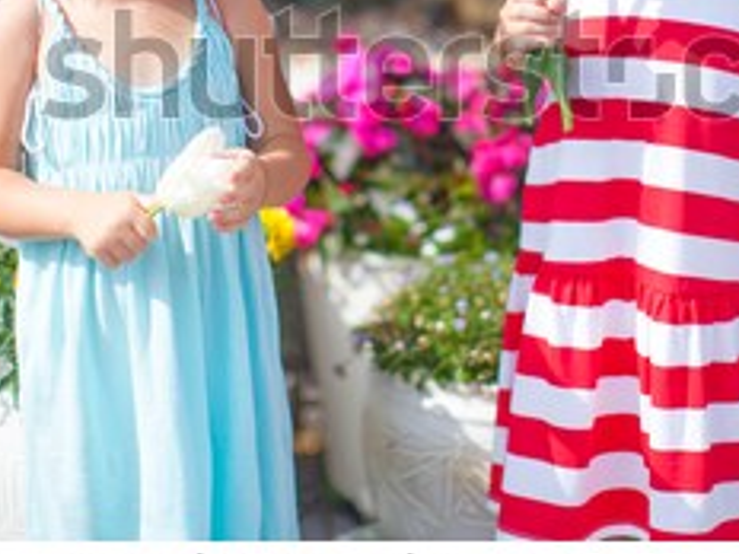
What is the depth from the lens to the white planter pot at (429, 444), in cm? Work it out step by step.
Edges: (431, 386), (431, 540)
Actual size parallel to the image plane ~ 26.2 cm
Size in the image = 540 - 386 = 154 px
Focal length ~ 1790 px
Depth = focal length * actual size / size in the image = 1790 * 26.2 / 154 = 304.5 cm
